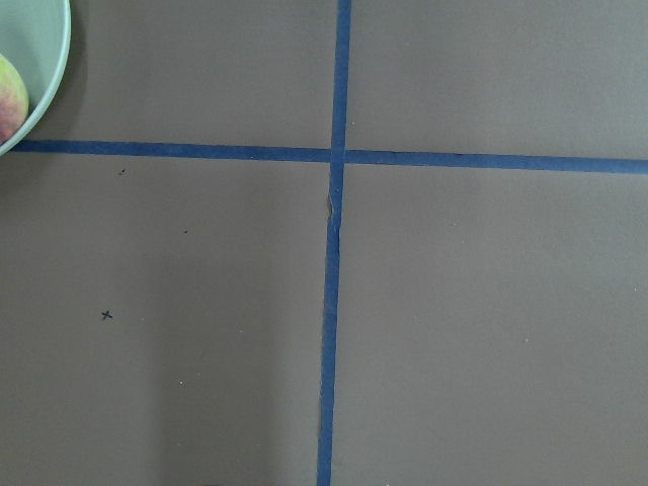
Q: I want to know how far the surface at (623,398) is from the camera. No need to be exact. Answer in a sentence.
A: Measured from the camera, the surface at (623,398) is 34 cm away.
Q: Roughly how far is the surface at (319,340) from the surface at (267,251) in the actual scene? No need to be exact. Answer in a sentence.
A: The surface at (319,340) and the surface at (267,251) are 8 cm apart.
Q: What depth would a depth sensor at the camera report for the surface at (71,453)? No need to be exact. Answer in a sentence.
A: Measured from the camera, the surface at (71,453) is 35 cm away.
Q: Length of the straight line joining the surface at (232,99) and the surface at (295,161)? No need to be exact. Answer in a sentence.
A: The 3D distance between the surface at (232,99) and the surface at (295,161) comes to 7 cm.
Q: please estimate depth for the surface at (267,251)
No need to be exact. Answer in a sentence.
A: Measured from the camera, the surface at (267,251) is 35 cm away.
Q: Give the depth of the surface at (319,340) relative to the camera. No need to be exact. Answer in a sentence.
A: The distance between the lens and the surface at (319,340) is 34 cm.
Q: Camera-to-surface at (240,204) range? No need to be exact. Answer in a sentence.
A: In this image, the depth of the surface at (240,204) is roughly 35 cm.
